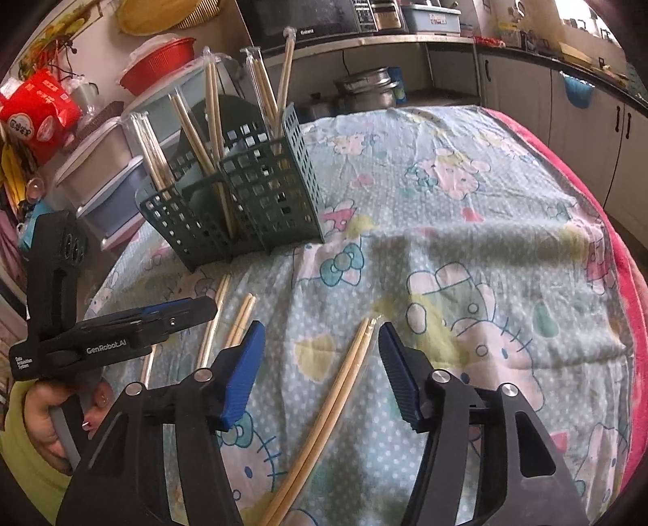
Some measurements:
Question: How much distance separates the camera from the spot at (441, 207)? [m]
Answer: 0.219 meters

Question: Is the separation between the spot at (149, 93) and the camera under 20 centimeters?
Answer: no

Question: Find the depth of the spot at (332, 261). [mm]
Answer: 207 millimeters

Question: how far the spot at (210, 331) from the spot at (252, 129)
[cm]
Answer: 19.9 centimeters

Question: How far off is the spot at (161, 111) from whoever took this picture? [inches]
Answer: 20.2 inches

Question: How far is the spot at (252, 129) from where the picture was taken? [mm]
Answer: 220 millimeters

